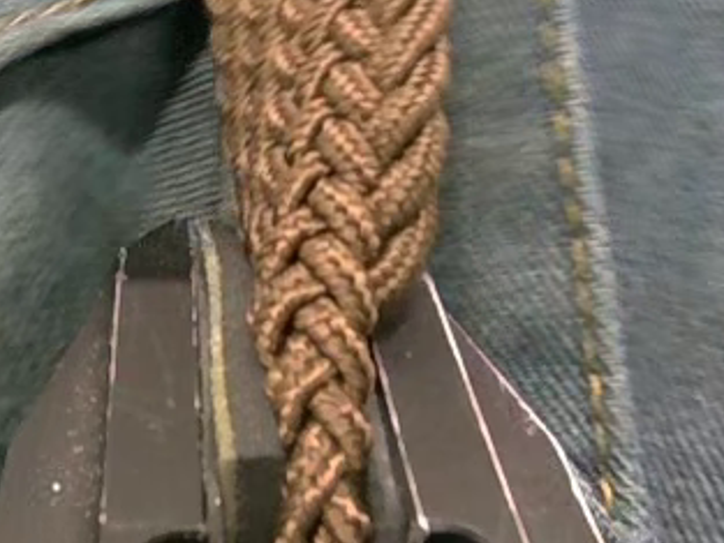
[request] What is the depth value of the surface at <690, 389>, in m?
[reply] Around 0.093 meters.
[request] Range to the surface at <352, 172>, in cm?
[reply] It's 7.1 centimeters away.
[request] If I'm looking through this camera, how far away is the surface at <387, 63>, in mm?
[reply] About 75 millimeters from the camera.
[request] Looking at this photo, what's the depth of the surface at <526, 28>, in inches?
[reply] The camera is 4.0 inches from the surface at <526, 28>.
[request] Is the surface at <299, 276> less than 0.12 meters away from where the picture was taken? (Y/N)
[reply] Y.
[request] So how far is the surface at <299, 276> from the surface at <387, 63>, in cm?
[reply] Roughly 1.9 centimeters in a straight line.
